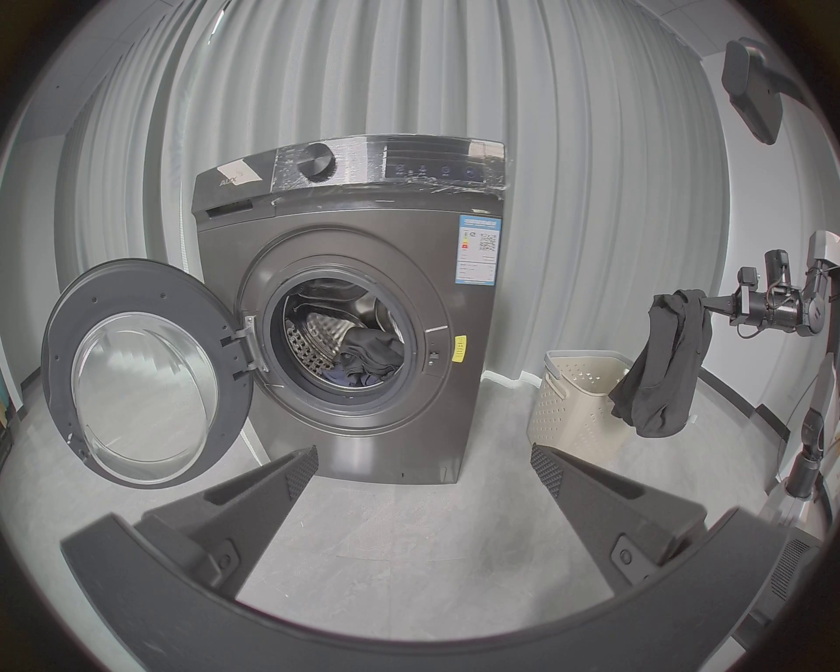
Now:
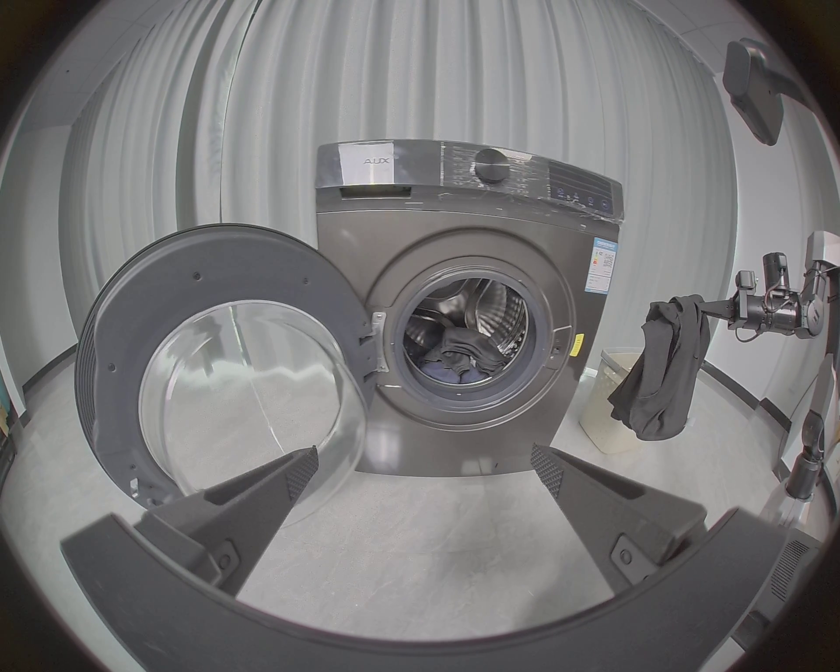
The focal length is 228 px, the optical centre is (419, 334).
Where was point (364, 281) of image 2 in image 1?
[231, 288]
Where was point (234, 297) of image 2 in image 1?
[118, 311]
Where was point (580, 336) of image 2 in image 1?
[462, 339]
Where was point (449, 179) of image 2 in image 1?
[278, 184]
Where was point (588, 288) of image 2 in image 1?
[460, 279]
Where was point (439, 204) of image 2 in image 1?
[275, 210]
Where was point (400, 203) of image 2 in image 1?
[247, 215]
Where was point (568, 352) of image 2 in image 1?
[451, 358]
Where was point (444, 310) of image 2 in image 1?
[360, 310]
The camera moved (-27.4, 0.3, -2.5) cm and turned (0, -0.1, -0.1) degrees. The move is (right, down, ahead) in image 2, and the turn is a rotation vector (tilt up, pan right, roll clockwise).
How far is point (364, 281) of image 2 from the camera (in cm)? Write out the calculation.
Match in image 1: (231, 288)
Lens distortion: too large to triangulate
Estimated depth ≈ 39.9 cm
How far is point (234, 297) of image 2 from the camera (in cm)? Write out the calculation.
Match in image 1: (118, 311)
Lens distortion: too large to triangulate
Estimated depth ≈ 20.4 cm
